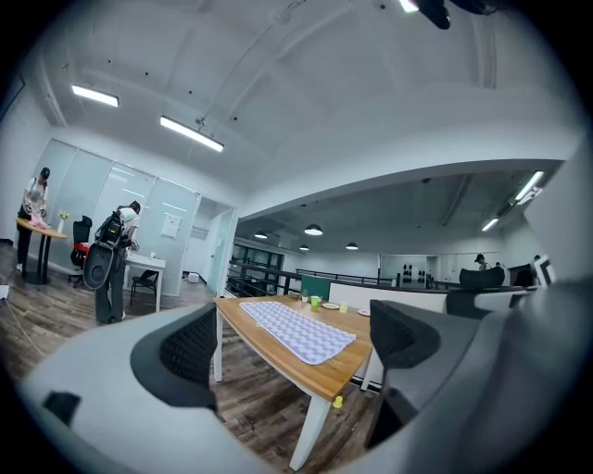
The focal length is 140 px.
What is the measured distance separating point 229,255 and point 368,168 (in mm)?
3363

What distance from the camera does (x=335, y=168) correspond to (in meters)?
1.808

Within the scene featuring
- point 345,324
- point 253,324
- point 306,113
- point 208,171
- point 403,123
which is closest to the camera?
point 253,324

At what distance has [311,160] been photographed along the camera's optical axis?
219.4cm

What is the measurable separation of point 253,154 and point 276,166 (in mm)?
689

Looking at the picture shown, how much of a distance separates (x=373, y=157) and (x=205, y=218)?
5.137 metres

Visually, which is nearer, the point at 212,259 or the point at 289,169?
the point at 289,169

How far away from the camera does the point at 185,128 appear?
1.510 metres

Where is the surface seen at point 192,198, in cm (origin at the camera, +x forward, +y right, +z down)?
(268.7, -234.5, -84.8)

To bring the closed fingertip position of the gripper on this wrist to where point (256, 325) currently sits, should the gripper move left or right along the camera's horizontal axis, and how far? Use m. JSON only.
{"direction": "left", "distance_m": 0.214}

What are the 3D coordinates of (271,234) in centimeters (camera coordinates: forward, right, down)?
(547.9, -94.6, -4.7)

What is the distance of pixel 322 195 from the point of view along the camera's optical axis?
1992 mm

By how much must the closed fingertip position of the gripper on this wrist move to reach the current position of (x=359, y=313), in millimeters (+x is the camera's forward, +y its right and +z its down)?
(857, 501, 563)

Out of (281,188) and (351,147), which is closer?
(351,147)

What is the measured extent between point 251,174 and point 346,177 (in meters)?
2.911

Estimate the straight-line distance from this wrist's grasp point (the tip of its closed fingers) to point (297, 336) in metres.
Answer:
0.619

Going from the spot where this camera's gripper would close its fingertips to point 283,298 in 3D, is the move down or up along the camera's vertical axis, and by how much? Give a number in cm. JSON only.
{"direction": "down", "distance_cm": 55.6}

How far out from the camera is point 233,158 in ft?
9.967

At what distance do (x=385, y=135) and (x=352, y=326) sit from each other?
210.7cm

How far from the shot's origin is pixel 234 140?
2584 mm

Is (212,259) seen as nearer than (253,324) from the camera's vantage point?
No

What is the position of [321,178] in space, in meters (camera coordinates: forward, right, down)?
(1.961, 0.374, -0.856)

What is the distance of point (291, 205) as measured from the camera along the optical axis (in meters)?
2.473

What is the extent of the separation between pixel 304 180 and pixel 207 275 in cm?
386.1

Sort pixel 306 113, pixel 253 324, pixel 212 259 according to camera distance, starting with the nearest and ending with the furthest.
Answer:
pixel 253 324 → pixel 306 113 → pixel 212 259

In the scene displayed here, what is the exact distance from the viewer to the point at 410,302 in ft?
2.791

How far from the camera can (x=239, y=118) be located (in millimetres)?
2224
